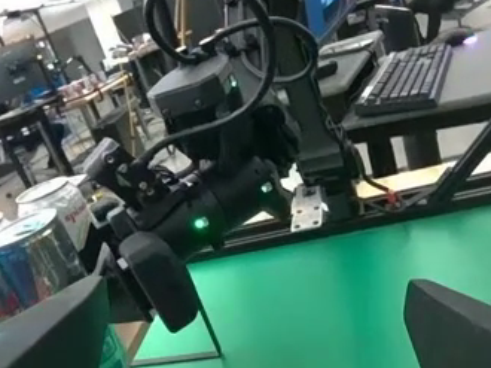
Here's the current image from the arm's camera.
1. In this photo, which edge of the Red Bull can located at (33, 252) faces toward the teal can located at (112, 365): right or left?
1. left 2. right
2. right
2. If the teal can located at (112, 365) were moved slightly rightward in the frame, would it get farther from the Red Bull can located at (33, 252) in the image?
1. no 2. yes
2. yes
